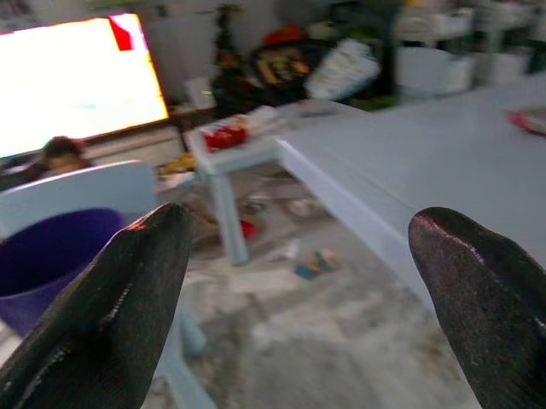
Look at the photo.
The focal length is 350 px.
Looking through the camera, pixel [485, 377] is about 7.0 centimetres away.
Relative to the camera, pixel [352, 195] sits at a depth of 32.4 centimetres.
The distance between the lens and pixel [524, 344] is 6.0 centimetres.
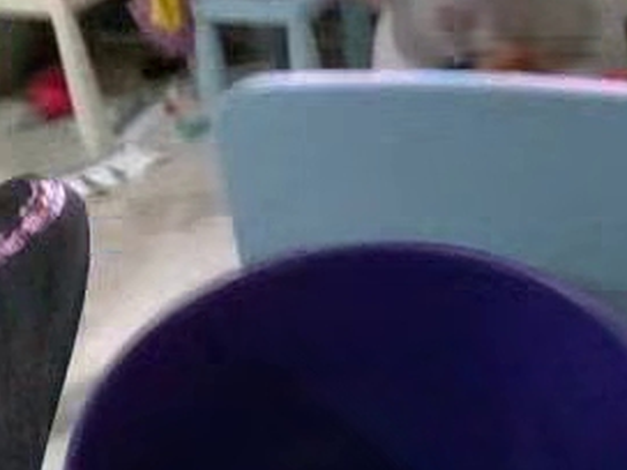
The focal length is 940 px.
Looking through the camera, pixel [31, 355] is about 8.4 centimetres away.
Relative to the camera, pixel [79, 226] sits at a depth of 10.6 centimetres.
The distance between the lens and pixel [252, 249] is 68.7 centimetres.
